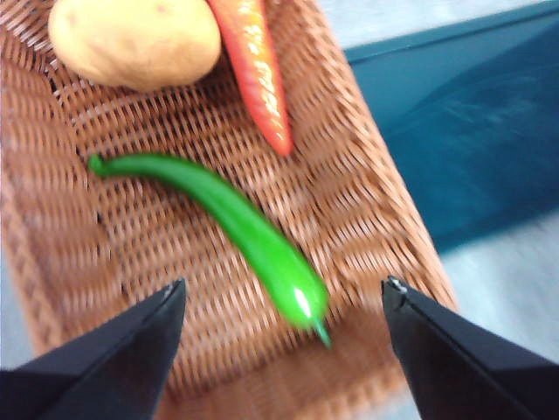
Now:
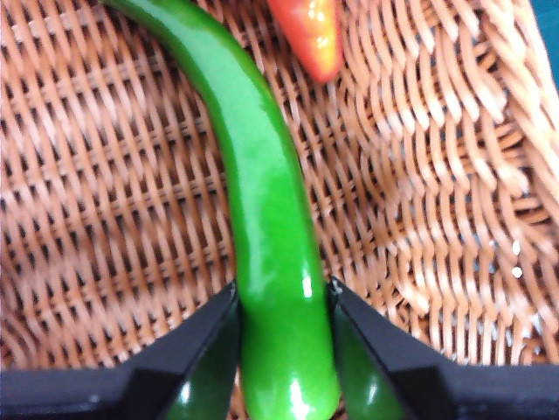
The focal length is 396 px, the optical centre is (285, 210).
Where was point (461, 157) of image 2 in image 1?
[356, 187]
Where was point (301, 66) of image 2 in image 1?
[272, 148]
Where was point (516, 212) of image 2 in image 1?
[384, 211]
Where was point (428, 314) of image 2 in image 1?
[357, 282]
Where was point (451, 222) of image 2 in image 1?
[358, 223]
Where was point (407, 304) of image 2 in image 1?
[344, 278]
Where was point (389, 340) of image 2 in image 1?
on the gripper
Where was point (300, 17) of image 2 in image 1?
[269, 125]
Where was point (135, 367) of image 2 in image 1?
on the gripper
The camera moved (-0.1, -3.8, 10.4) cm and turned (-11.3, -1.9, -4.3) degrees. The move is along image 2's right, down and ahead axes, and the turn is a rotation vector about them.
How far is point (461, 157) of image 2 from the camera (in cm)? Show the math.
Match in image 1: (356, 187)
Lens distortion: small
Without the rotation = (356, 187) rotated by (11.3, 1.9, 4.3) degrees = (377, 113)
Disparity in x = 377 - 461 = -84 px
Pixels from centre = 377 - 285 = 92 px
Depth = (focal length * move right - pixels from centre * move ahead) / disparity = (396 * (-0.1) - 92 * 10.4) / (-84) = (-39.6 - 956.8) / (-84) = -996.4 / (-84) = 11.9 cm
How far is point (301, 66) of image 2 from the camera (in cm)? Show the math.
Match in image 1: (272, 148)
Lens distortion: small
Without the rotation = (272, 148) rotated by (11.3, 1.9, 4.3) degrees = (293, 64)
Disparity in x = 293 - 301 = -8 px, too small to triangulate
Depth ≈ 14.7 cm
